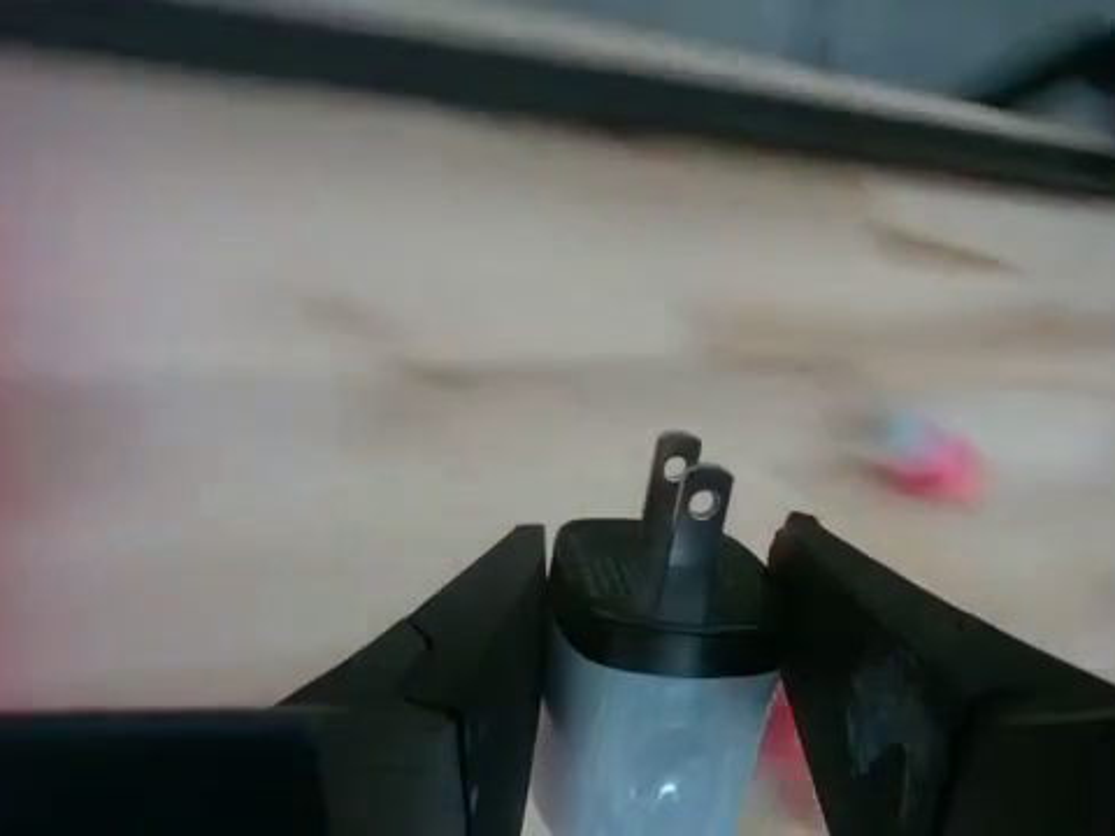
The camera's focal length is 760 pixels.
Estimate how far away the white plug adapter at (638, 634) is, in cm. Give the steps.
Real size ≈ 2.6 cm
Edges: (552, 628), (776, 646)
Apparent size = √((776 − 552)² + (646 − 628)²) = 225 px
Distance from the camera = focal length × real size / apparent size = 760 × 2.6 / 225 = 8.8 cm
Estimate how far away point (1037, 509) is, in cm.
39.1
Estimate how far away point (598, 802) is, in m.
0.089
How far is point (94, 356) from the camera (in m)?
0.215
